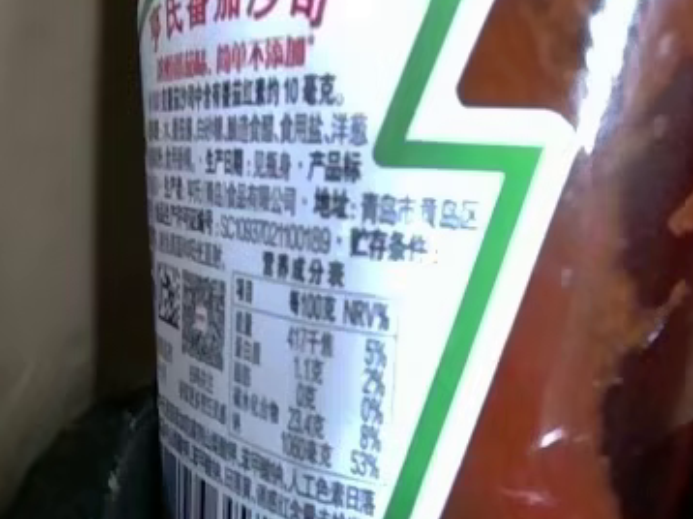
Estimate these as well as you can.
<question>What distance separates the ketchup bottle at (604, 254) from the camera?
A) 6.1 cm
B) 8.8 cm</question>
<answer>A</answer>
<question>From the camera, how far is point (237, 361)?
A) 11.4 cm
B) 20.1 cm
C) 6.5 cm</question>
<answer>C</answer>
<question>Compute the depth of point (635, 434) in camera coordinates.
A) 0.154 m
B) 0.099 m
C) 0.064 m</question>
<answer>C</answer>
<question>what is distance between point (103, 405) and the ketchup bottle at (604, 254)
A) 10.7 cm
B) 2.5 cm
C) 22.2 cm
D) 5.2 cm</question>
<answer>D</answer>
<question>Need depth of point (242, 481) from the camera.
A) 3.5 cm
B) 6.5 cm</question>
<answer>B</answer>
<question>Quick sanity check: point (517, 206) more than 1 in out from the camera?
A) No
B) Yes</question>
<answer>B</answer>
